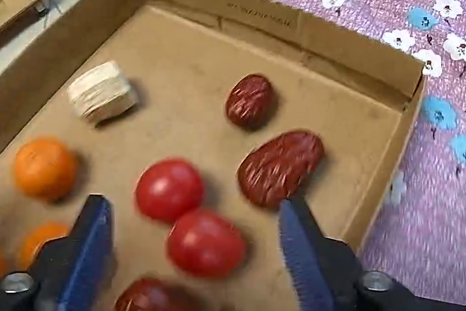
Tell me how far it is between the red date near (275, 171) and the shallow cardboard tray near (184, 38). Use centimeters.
They're about 12.1 centimetres apart.
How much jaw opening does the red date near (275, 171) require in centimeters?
Close to 2.5 centimetres.
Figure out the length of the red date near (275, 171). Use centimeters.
It's 4.4 centimetres long.
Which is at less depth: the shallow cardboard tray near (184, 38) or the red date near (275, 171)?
It's the red date.
